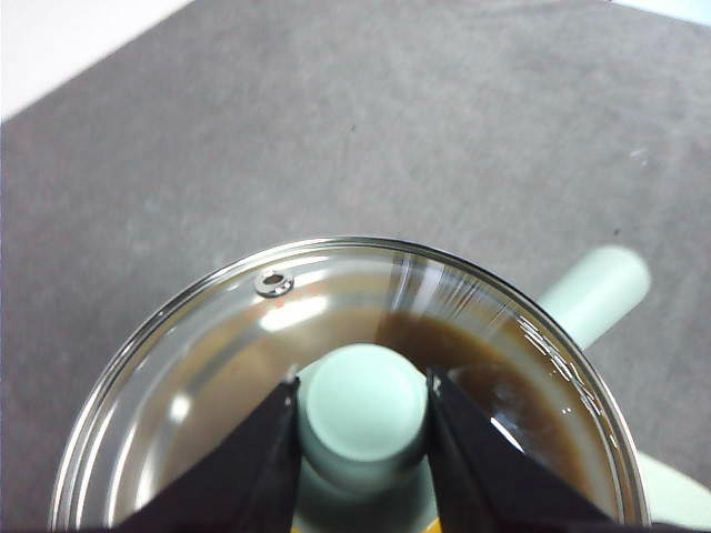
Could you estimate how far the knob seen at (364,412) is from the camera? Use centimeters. Estimated at 10.7 centimeters.
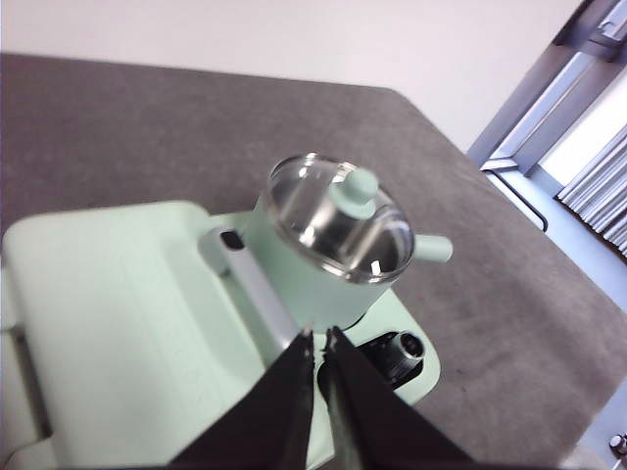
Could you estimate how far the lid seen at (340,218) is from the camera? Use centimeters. Estimated at 40.1 centimeters.
